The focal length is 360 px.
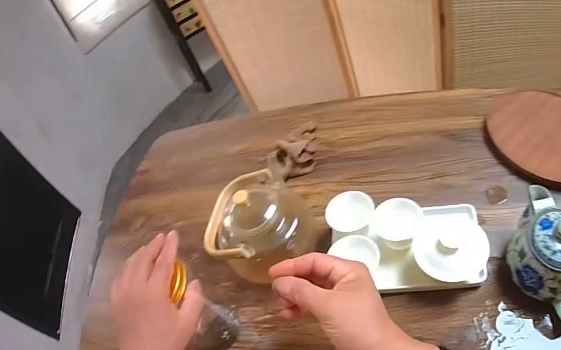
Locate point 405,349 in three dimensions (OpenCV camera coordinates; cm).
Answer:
(10.4, 14.7, 26.2)

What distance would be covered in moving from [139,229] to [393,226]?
1.621 ft

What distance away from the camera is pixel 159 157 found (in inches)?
31.67

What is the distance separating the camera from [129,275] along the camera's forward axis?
14.22 inches

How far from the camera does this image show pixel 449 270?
1.203 feet

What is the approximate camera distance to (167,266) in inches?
14.36

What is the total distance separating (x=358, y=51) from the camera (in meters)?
1.316

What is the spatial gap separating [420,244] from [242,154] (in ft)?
1.391

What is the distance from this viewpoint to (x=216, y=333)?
46.3 cm

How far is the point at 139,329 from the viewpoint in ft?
1.034

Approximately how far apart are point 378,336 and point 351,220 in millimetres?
207

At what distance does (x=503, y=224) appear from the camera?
42.4 cm

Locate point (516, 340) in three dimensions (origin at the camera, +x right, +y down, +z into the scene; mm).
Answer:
(291, 199, 333)

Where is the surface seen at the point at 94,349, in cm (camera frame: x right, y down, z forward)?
(-36.2, 29.6, 53.6)

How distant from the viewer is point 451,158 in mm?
543
